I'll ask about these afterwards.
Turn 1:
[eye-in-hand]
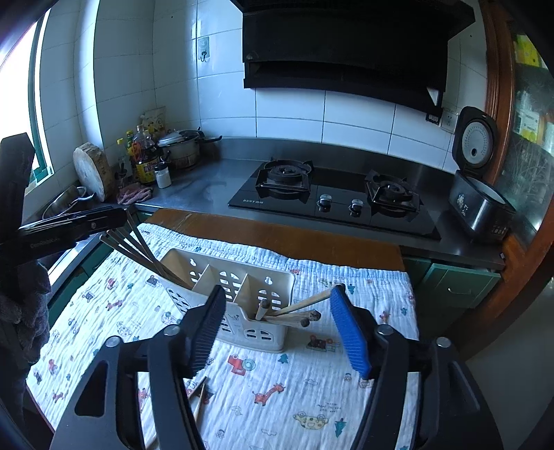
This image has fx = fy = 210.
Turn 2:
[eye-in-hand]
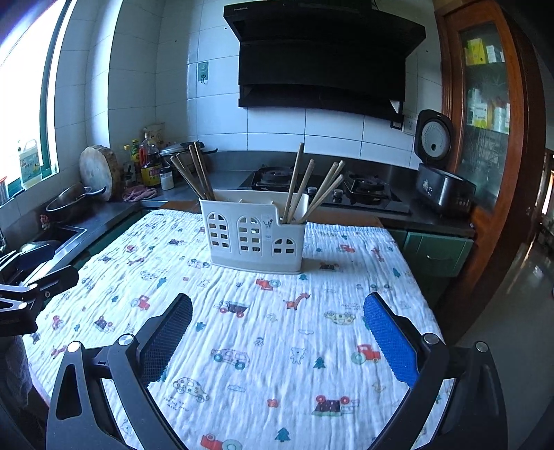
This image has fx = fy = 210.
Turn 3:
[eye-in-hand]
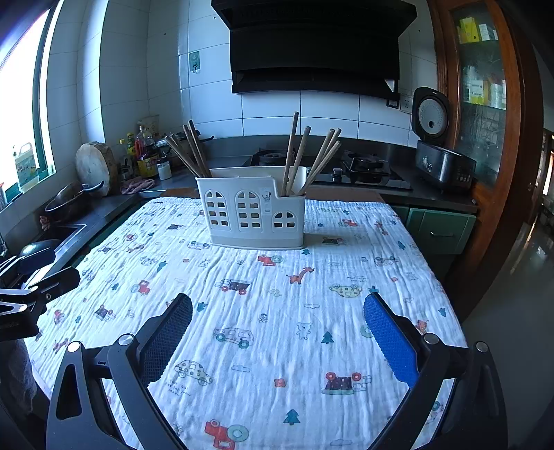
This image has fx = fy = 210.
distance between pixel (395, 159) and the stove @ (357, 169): 0.42m.
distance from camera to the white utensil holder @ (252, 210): 0.36m.
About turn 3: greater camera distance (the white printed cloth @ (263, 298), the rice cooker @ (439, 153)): The rice cooker.
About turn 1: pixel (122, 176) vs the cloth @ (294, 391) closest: The cloth @ (294, 391).
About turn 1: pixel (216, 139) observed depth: 0.94m.
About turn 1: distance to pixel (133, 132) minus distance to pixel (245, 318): 0.54m.
